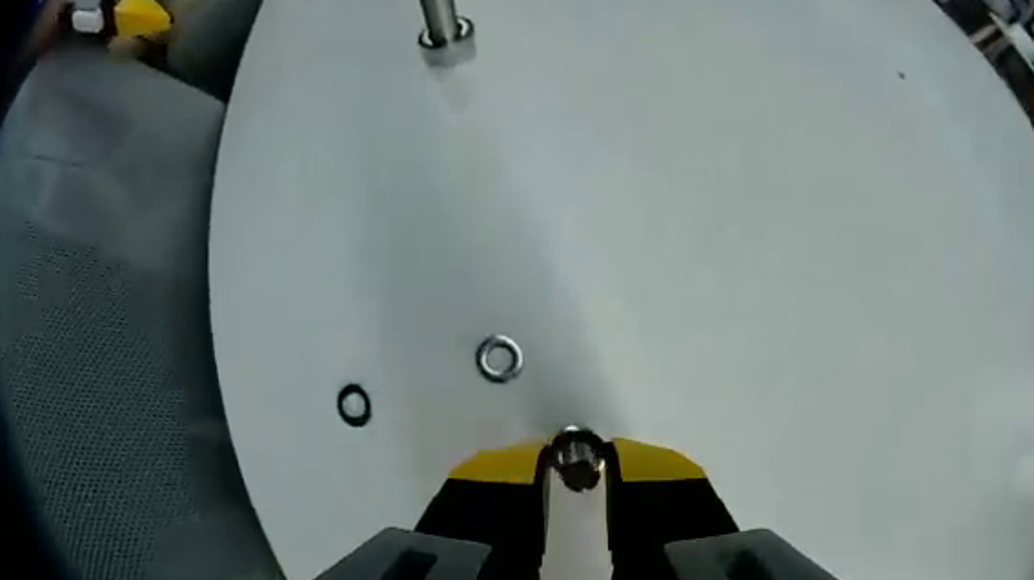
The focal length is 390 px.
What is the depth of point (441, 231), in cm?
17.5
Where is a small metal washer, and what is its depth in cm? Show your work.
Position in the image: (496, 342)
Edges: (488, 337), (509, 379)
Span in pixels = √((509 − 488)² + (379 − 337)²) = 47 px
Physical span ≈ 2.0 cm
Depth = focal length × physical span / span in pixels = 390 × 2.0 / 47 = 16.6 cm
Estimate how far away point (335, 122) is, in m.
0.20
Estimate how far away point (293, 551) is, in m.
0.12
